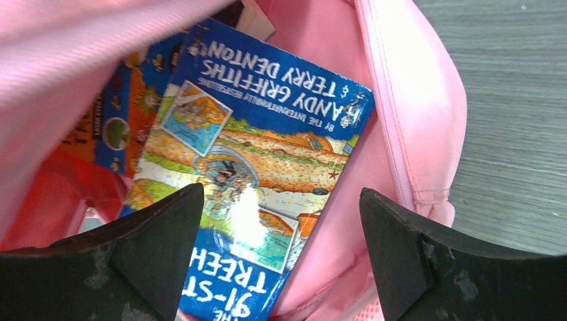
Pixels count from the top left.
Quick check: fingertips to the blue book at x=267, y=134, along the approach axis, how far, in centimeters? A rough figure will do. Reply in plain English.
To be level with the blue book at x=267, y=134, the gripper must still advance 5 centimeters.
